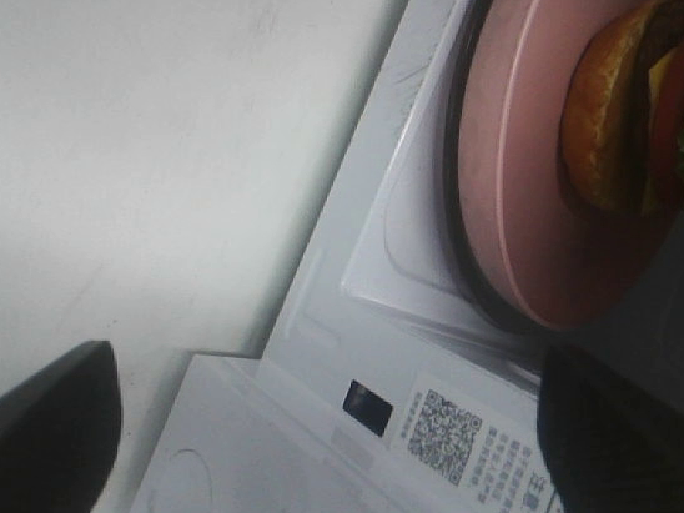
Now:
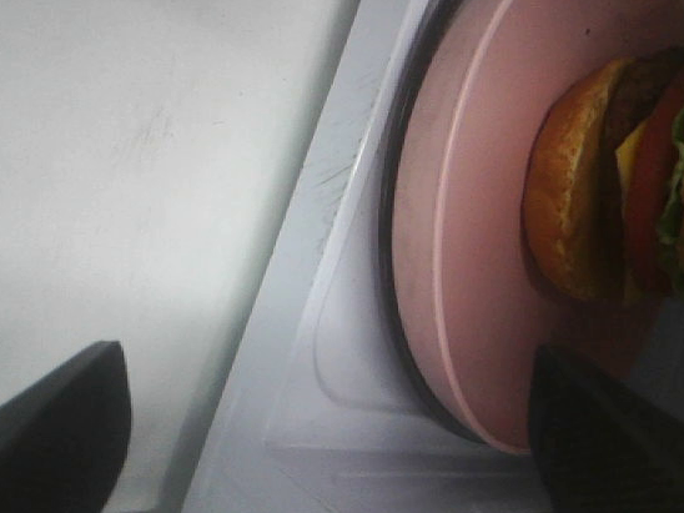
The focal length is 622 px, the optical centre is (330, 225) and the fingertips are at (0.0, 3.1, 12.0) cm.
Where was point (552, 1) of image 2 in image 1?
out of view
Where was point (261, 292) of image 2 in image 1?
[340, 174]
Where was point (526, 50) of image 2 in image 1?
out of view
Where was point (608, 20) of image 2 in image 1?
out of view
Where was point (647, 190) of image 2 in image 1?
[672, 106]
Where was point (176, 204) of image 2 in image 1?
[274, 92]
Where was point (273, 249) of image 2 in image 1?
[352, 137]
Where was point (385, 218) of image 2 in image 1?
[453, 112]
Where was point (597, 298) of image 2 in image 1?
[617, 211]
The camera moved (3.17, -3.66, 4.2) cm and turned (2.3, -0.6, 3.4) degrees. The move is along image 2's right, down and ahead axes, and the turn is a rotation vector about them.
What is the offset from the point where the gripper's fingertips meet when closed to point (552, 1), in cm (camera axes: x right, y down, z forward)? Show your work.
In image 1: out of view, so can't triangulate
Depth: about 25.6 cm
Right of the camera: about 9.0 cm
Down from the camera: about -9.1 cm
From the fingertips = (right, down, depth) - fingertips = (9.0, -9.1, 25.6) - (0.0, 3.1, 12.0) = (9.0, -12.2, 13.6) cm
Would the fingertips close on that exact spot? no
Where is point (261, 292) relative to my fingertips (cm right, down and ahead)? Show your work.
In image 1: (340, 174)
Lens distortion: small
Corrected for the turn = (340, 174) rotated by (-2.3, 0.6, -3.4) degrees = (344, 198)
Disparity in y = 198 - 292 = -94 px
Pixels from centre = 198 - 225 = -27 px
Depth = (focal length * move down - pixels from centre * move ahead) / disparity = (622 * (-3.66) - (-27) * 4.2) / (-94) = (-2276.52 - (-113.4)) / (-94) = -2163.12 / (-94) = 23.0 cm
Right of the camera = (x - centre x) * depth / focal length = (261 - 330) * 23.0 / 622 = -2.6 cm
Down from the camera = (y - centre y) * depth / focal length = (292 - 225) * 23.0 / 622 = 2.5 cm
From the fingertips = (right, down, depth) - fingertips = (-2.6, 2.5, 23.0) - (0.0, 3.1, 12.0) = (-2.6, -0.6, 11.0) cm
Would the fingertips close on that exact spot? no
